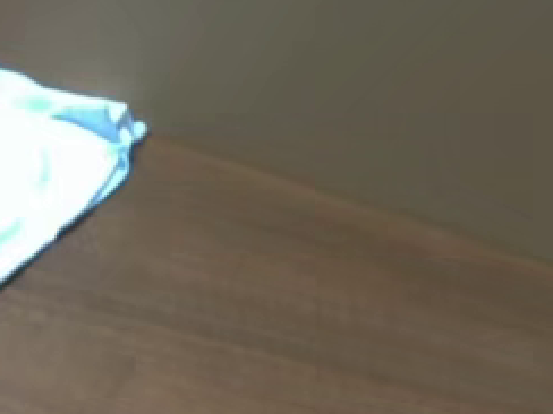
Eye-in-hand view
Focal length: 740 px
Q: the depth at pixel (16,35)?
(a) 97.3cm
(b) 155.5cm
(c) 248.6cm
(d) 60.9cm
A: (d) 60.9cm
Q: the depth at pixel (465,245)?
(a) 40.3cm
(b) 26.7cm
(c) 61.0cm
A: (c) 61.0cm
Q: the depth at pixel (381,164)?
(a) 8.7cm
(b) 16.7cm
(c) 32.0cm
(d) 61.5cm
A: (d) 61.5cm
Q: the depth at pixel (404,331)?
(a) 87.9cm
(b) 47.2cm
A: (b) 47.2cm
